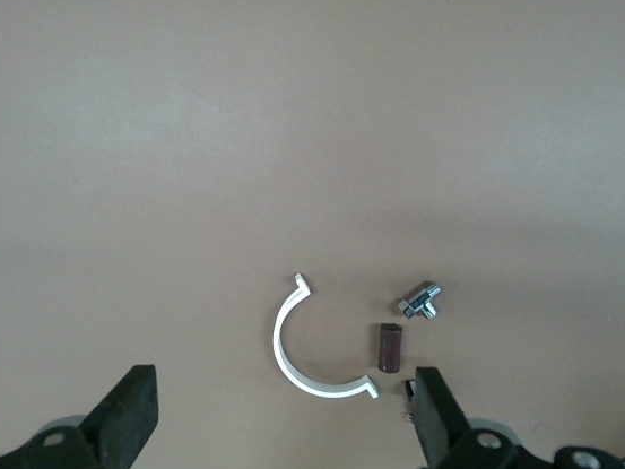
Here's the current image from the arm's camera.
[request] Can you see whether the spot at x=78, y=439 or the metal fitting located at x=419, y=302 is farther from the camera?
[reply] The metal fitting located at x=419, y=302.
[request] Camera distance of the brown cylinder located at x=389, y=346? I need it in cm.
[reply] About 59.3 cm.
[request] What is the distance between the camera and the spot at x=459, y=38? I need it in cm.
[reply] About 55.1 cm.
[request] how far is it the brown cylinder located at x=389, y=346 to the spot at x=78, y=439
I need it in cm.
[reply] About 52.1 cm.
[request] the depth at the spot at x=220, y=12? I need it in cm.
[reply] About 54.5 cm.
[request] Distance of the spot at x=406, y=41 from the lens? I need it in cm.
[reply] About 55.2 cm.
